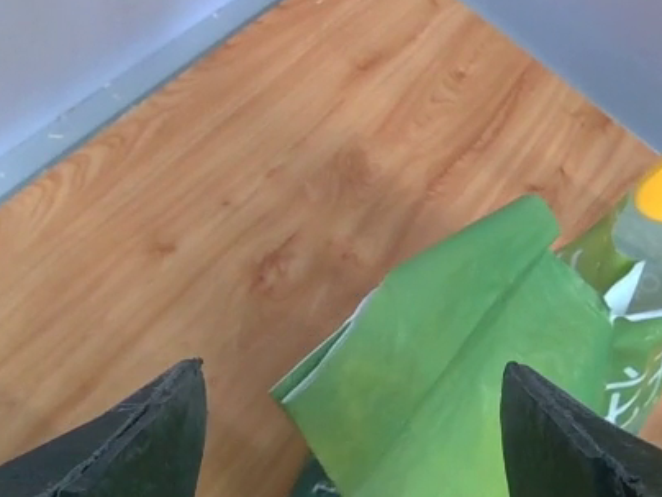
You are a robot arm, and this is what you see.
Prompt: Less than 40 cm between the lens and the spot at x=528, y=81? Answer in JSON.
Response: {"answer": false}

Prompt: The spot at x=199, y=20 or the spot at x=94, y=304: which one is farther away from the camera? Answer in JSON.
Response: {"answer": "spot at x=199, y=20"}

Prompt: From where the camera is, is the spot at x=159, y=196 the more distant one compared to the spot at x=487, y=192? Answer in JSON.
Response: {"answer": false}

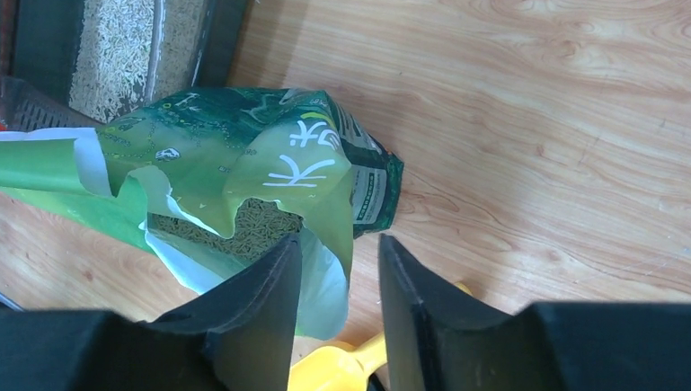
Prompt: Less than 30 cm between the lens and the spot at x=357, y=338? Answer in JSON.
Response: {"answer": false}

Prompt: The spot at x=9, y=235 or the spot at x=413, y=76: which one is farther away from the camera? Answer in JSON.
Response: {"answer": "spot at x=9, y=235"}

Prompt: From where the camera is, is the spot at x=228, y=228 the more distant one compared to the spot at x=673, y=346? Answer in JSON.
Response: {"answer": true}

